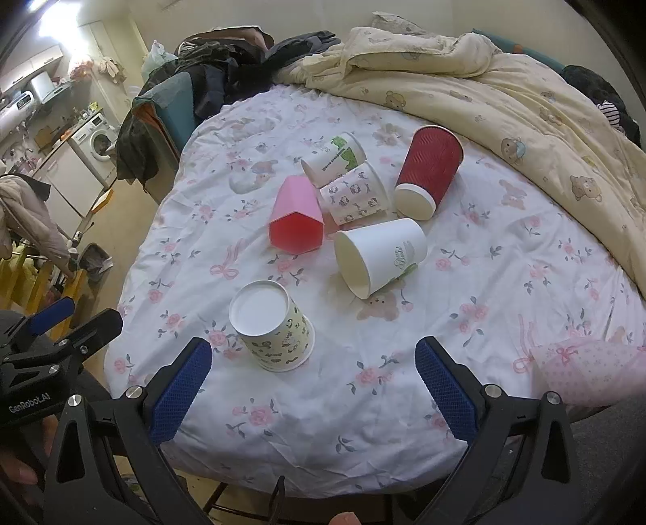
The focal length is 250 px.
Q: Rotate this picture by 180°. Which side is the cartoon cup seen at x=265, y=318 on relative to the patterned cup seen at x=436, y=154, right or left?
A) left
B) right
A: B
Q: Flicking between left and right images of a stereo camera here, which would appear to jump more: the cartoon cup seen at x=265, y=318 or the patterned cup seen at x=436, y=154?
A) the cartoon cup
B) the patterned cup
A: A
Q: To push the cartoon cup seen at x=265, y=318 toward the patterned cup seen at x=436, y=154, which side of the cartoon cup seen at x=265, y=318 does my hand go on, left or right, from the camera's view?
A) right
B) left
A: B
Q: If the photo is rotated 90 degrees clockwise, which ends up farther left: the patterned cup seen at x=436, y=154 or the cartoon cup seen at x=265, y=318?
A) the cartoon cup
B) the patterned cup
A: A
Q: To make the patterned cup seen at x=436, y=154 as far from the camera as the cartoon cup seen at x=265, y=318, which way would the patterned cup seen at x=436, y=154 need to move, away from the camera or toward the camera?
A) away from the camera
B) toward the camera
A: B
